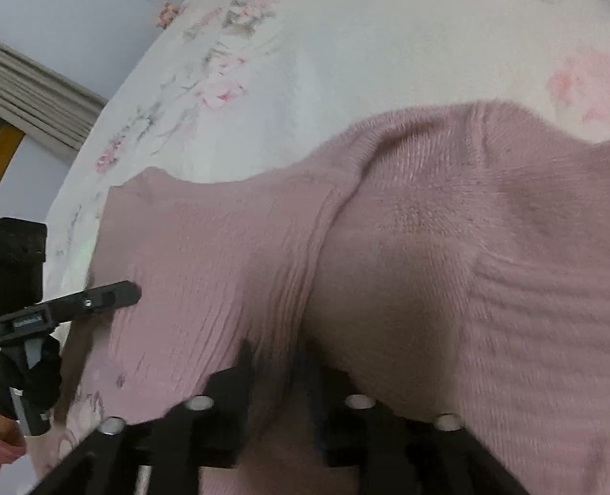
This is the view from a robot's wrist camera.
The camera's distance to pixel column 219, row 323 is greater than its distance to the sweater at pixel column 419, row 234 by 0.024m.
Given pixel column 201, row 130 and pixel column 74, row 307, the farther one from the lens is pixel column 201, row 130.
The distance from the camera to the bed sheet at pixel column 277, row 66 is 0.268m.
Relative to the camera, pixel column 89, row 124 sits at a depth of 0.980m.
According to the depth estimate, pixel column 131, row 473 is 0.049m from the camera.
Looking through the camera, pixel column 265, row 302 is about 0.131m away.
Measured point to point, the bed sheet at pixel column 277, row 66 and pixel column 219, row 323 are 0.266m apart.
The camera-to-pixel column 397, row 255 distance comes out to 0.115m.
